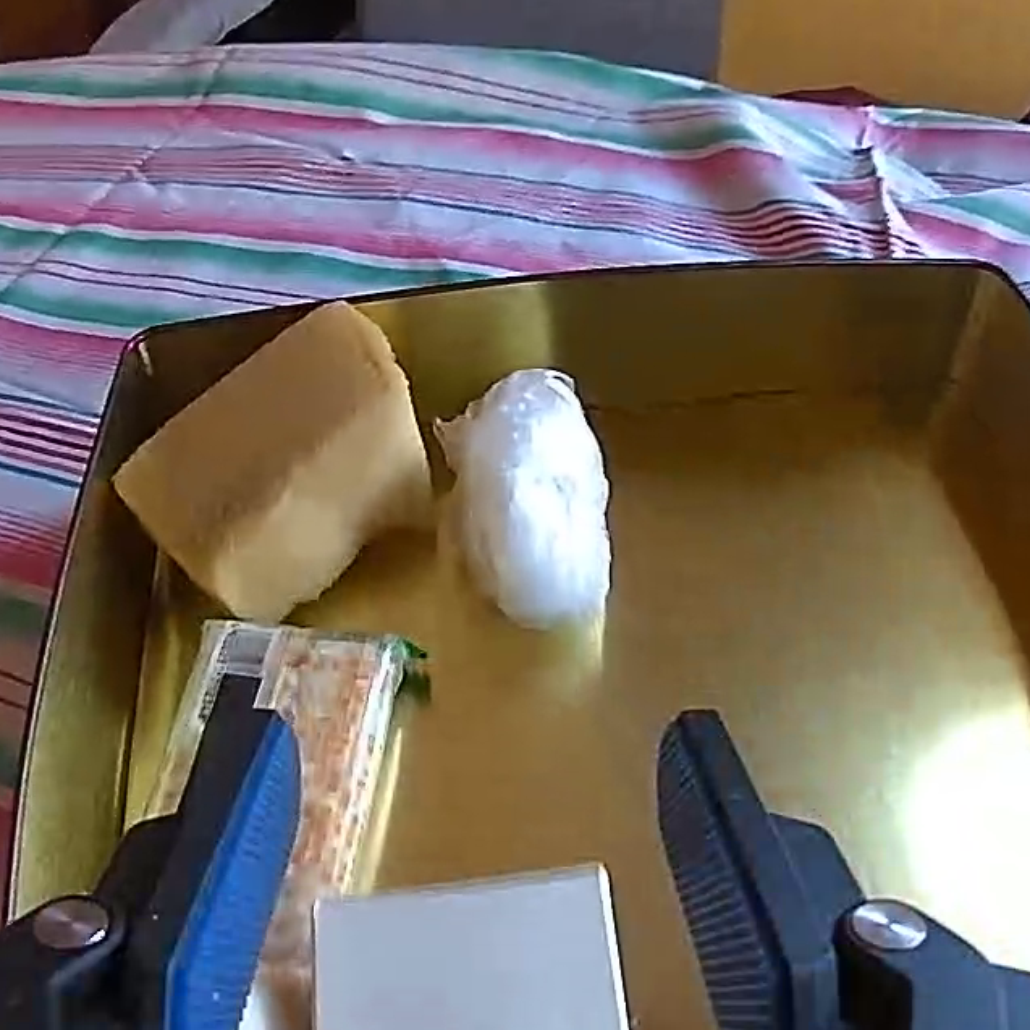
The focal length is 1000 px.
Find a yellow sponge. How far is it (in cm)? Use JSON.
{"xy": [296, 460], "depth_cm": 24.4}
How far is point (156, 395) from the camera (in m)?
0.279
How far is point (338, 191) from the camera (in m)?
0.422
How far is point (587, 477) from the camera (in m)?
0.261
